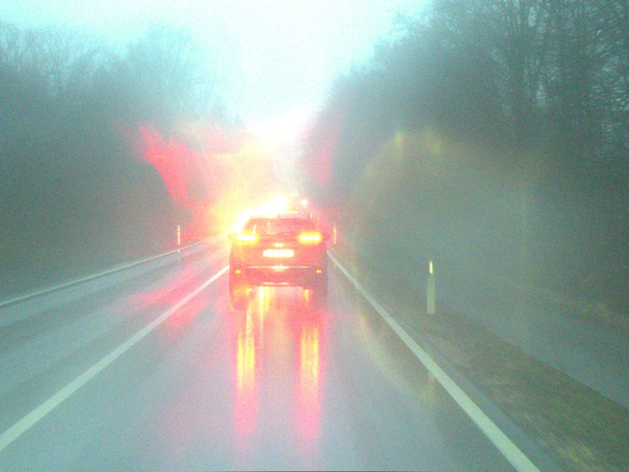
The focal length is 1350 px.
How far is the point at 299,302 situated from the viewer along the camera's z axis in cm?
2264

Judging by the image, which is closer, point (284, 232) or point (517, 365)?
point (517, 365)

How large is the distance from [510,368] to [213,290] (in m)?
10.0

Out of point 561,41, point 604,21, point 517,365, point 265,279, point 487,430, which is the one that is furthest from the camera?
point 561,41

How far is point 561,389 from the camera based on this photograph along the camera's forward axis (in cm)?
1247

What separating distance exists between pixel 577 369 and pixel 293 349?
994 centimetres

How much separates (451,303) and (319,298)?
267cm

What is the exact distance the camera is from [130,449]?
8.56 metres

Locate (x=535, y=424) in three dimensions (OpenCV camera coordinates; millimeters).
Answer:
(1657, 1407, 10121)

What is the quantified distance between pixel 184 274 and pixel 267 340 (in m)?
1.78

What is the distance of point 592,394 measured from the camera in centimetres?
1215

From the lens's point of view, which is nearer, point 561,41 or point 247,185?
point 247,185

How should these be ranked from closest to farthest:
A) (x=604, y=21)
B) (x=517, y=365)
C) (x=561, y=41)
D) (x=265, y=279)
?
1. (x=517, y=365)
2. (x=265, y=279)
3. (x=604, y=21)
4. (x=561, y=41)

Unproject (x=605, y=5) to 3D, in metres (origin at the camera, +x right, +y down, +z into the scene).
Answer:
(8.08, -6.36, 37.40)

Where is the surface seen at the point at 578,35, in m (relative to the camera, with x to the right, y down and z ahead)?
(7.20, -5.41, 36.74)

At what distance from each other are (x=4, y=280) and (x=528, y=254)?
90.1 feet

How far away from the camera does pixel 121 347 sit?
14354mm

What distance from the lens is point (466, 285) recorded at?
69.1ft

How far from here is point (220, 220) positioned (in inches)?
898

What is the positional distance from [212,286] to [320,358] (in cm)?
218

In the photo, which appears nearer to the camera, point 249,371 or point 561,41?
point 249,371

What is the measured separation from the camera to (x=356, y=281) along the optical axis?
22735 mm

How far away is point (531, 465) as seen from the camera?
8371mm
